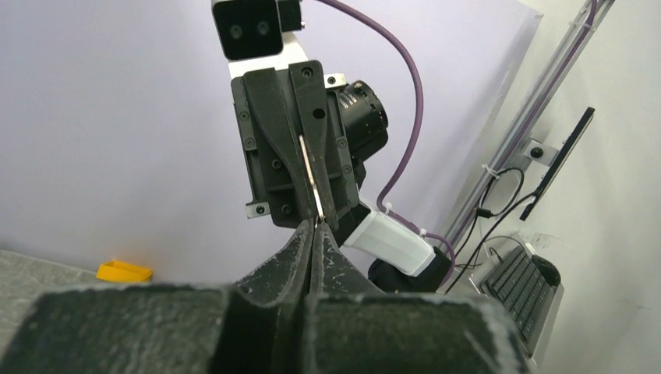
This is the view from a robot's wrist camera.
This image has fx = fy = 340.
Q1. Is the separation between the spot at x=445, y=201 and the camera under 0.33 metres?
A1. no

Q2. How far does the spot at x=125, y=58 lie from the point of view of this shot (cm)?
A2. about 63.2 centimetres

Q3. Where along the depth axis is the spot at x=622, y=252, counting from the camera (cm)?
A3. about 106.7 centimetres

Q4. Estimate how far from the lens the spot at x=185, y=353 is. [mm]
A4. about 30 millimetres

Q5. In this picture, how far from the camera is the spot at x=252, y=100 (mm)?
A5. about 207 millimetres

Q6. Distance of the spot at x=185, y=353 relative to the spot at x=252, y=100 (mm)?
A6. about 193 millimetres

